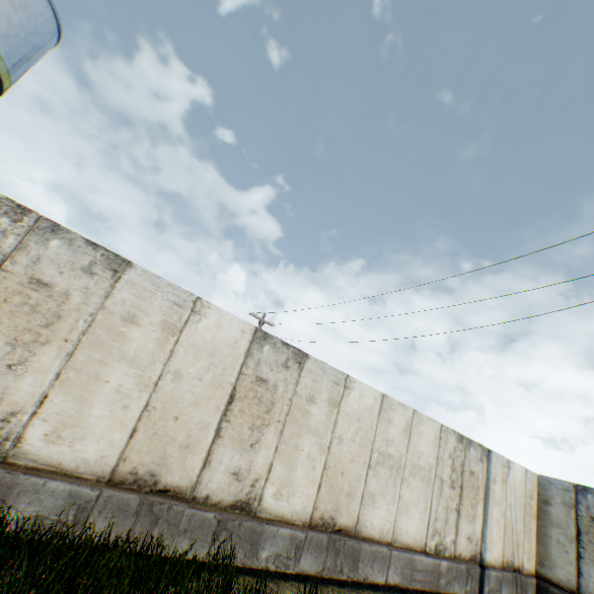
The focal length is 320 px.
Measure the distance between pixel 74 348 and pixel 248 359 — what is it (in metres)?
2.67

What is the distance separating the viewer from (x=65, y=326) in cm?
447

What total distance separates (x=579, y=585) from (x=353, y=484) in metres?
8.62

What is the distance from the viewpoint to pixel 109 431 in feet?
15.1

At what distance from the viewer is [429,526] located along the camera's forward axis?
313 inches

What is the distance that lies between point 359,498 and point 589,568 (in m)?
8.37

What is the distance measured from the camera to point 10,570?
330 cm

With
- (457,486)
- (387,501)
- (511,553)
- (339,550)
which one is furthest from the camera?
(511,553)

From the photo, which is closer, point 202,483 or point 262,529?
point 202,483

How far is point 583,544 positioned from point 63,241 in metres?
15.3

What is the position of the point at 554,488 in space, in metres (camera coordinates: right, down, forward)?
(8.53, 6.31, 10.86)

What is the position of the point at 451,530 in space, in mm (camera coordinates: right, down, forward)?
(3948, 5962, 8403)

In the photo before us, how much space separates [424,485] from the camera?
26.5 ft

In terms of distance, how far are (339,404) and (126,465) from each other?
4054 millimetres

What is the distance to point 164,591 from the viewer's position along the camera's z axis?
384 cm

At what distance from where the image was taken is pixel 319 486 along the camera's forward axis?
6.40m

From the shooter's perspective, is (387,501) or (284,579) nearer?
(284,579)

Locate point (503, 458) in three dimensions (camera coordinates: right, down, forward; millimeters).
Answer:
(6491, 5078, 10319)

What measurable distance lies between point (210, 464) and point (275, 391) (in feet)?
5.27

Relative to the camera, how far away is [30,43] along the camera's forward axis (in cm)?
1093

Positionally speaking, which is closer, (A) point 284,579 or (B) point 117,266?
(B) point 117,266

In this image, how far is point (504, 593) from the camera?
362 inches

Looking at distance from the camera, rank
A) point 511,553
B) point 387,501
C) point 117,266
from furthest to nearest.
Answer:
point 511,553 → point 387,501 → point 117,266
